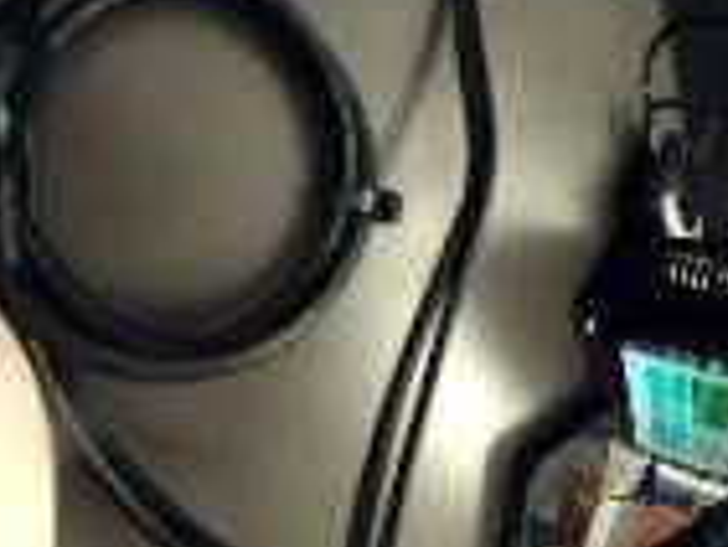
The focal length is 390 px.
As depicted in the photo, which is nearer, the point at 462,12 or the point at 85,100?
the point at 85,100

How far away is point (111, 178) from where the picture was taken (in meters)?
0.079

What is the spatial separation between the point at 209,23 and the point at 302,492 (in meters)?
0.148

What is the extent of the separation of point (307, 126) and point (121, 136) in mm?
50

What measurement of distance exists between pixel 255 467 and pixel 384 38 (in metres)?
0.143

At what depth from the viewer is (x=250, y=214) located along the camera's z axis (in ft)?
0.330

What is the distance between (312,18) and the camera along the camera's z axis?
3.83 inches

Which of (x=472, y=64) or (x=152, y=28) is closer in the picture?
(x=152, y=28)

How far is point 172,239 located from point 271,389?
52 millimetres

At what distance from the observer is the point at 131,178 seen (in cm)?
8.2

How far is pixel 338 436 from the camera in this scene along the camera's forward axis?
13.1 cm

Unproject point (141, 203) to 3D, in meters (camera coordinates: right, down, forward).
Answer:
(-0.053, -0.015, 0.085)

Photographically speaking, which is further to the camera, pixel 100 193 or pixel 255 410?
pixel 255 410

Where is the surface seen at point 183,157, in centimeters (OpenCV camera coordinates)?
(-4.5, -2.7, 8.8)

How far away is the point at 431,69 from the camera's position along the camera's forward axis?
4.87 inches

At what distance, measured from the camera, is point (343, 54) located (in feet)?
0.347

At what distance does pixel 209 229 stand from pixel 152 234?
14 mm

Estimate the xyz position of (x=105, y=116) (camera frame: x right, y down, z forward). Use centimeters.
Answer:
(-6.1, -3.4, 7.5)

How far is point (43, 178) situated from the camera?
70 mm

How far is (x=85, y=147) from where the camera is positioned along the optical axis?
7.4 cm
